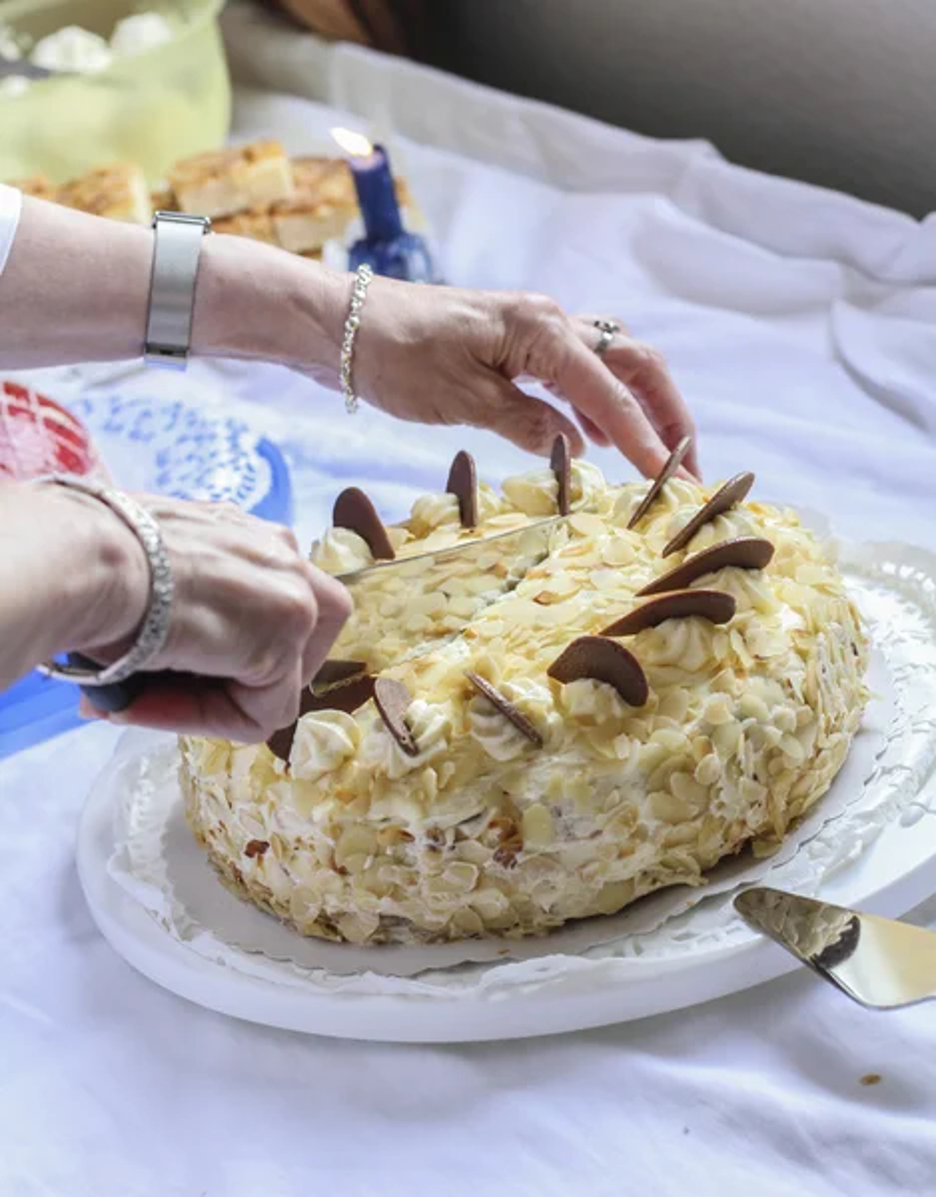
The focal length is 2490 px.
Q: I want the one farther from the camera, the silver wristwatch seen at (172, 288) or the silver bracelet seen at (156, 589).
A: the silver wristwatch
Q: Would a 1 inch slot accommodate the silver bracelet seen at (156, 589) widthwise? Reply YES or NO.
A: NO
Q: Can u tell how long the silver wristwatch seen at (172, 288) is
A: approx. 2.6 inches
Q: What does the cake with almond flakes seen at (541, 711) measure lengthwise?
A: approx. 9.6 inches
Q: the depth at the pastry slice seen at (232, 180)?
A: approx. 59.7 inches
